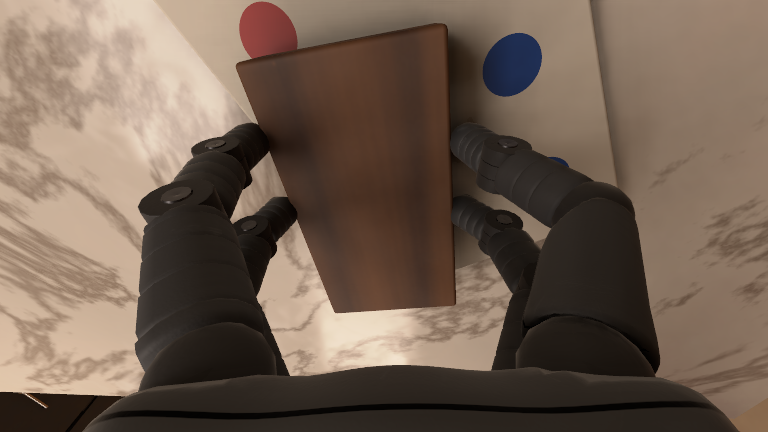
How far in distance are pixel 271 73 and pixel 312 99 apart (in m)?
0.017

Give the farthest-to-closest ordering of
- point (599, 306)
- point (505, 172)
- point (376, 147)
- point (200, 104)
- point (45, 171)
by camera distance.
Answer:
1. point (45, 171)
2. point (200, 104)
3. point (376, 147)
4. point (505, 172)
5. point (599, 306)

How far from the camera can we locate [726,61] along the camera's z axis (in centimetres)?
13.6

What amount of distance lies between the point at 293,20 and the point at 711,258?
12.08 inches

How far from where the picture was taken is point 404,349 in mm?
285

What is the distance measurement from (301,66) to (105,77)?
0.420 feet

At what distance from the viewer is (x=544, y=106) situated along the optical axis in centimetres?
14.0

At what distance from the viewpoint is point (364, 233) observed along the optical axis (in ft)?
0.491

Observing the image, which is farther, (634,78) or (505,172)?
(634,78)

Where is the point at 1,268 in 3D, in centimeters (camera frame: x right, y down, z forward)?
(-32.6, 4.5, 24.3)

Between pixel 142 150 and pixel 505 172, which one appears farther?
pixel 142 150

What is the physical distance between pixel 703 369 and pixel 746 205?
0.687 ft

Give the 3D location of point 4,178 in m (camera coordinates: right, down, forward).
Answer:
(-0.255, -0.025, 0.191)

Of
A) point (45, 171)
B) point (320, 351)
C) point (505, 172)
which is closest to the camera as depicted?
point (505, 172)

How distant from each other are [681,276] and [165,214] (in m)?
0.316

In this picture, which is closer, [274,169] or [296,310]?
[274,169]

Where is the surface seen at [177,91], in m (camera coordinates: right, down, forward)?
(-0.112, -0.068, 0.155)

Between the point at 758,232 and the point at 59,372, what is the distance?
0.684 m

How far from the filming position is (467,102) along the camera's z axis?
0.140m

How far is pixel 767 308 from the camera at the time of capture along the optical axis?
0.753 feet

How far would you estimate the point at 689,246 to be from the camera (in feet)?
0.650

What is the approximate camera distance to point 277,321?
10.55 inches

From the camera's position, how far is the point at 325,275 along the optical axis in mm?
169
